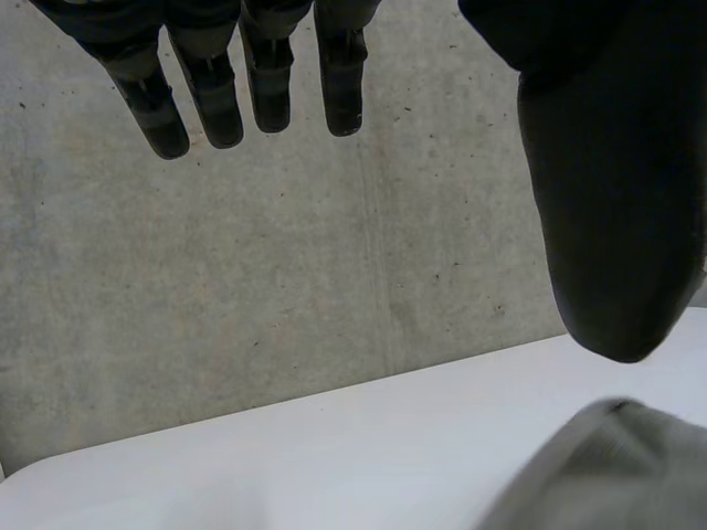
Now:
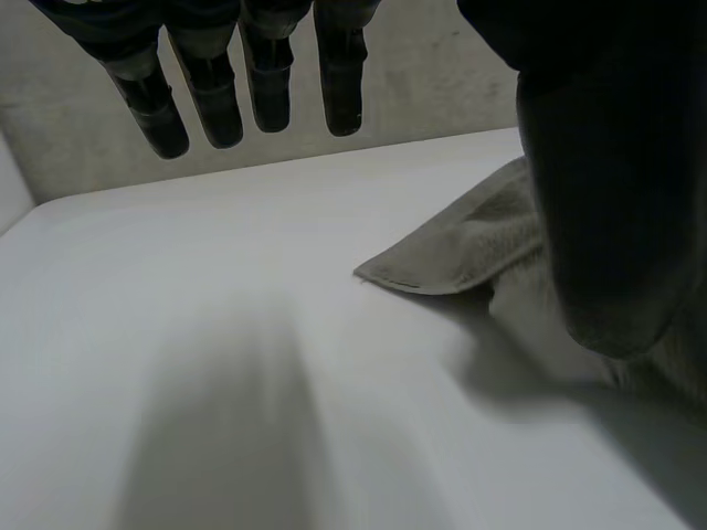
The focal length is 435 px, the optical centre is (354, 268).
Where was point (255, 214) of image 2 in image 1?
[253, 504]
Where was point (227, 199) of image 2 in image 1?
[221, 471]
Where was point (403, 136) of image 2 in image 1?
[412, 363]
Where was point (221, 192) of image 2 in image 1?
[216, 457]
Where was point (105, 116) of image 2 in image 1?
[99, 370]
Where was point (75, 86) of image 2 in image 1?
[72, 344]
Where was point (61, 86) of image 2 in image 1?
[57, 345]
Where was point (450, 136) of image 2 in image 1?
[460, 358]
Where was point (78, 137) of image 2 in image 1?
[68, 393]
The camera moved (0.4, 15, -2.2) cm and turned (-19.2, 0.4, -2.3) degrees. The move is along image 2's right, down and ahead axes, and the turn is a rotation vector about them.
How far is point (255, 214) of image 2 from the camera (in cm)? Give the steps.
Same point in image 1: (253, 504)
Lens distortion: small
With the camera's turn undone = (253, 504) rotated by (19.2, -0.4, 2.3) degrees = (255, 336)
Parallax in y = 336 − 214 = 122 px
Pixels from centre = 336 − 268 = 68 px
Depth = (focal length × move down − pixels from centre × move ahead) / parallax = (435 × 15 − 68 × (-2.2)) / 122 = (6525 − (-149.6)) / 122 = 6674.6 / 122 = 54.7 cm
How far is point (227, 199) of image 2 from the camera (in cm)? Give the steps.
Same point in image 1: (221, 471)
Lens distortion: small
With the camera's turn undone = (221, 471) rotated by (19.2, -0.4, 2.3) degrees = (225, 308)
Parallax in y = 308 − 199 = 109 px
Pixels from centre = 308 − 268 = 40 px
Depth = (focal length × move down − pixels from centre × move ahead) / parallax = (435 × 15 − 40 × (-2.2)) / 109 = (6525 − (-88)) / 109 = 6613 / 109 = 60.7 cm
